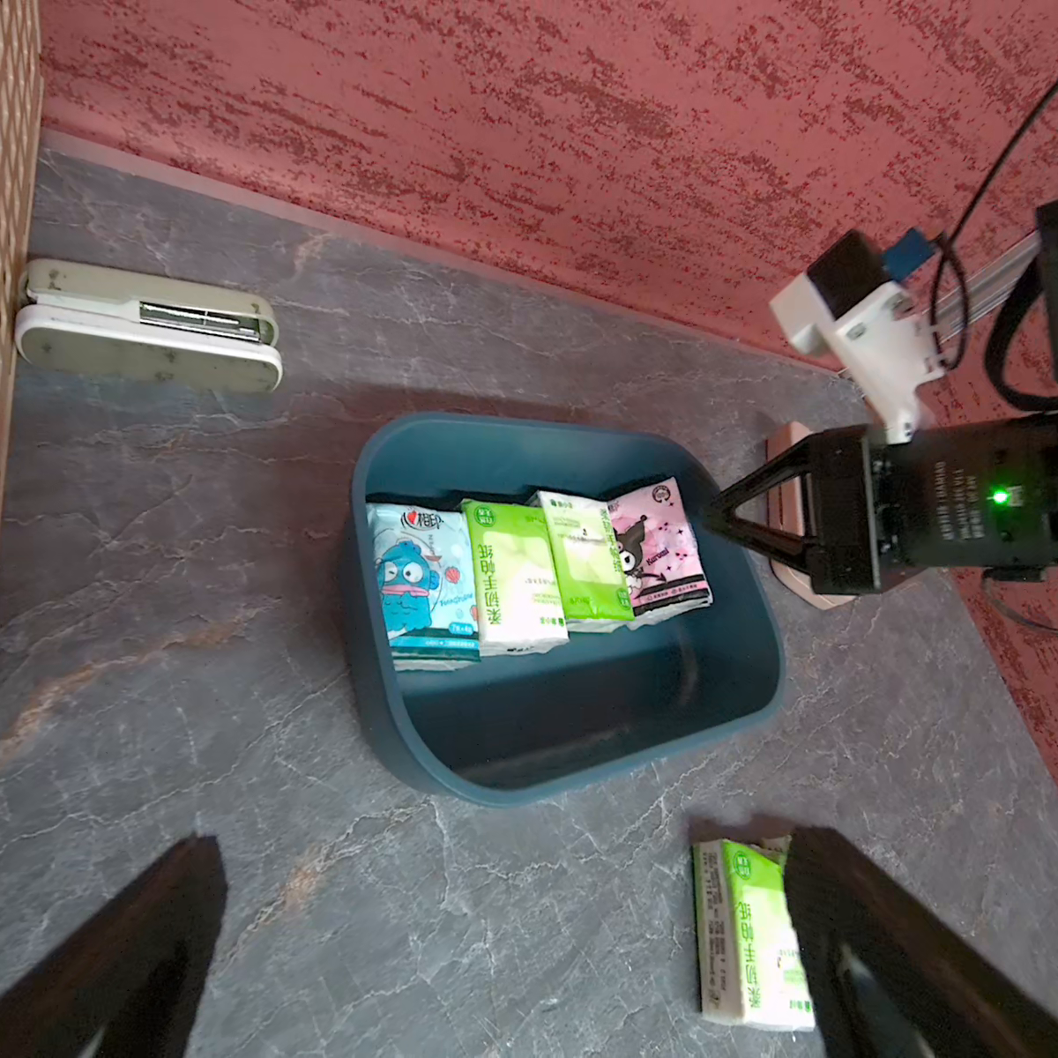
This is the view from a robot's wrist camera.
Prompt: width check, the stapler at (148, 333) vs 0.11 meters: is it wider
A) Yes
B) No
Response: B) No

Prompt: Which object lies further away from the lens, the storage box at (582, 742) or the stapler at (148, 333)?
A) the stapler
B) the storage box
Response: B) the storage box

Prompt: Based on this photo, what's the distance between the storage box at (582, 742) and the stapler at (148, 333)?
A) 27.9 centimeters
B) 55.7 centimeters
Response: A) 27.9 centimeters

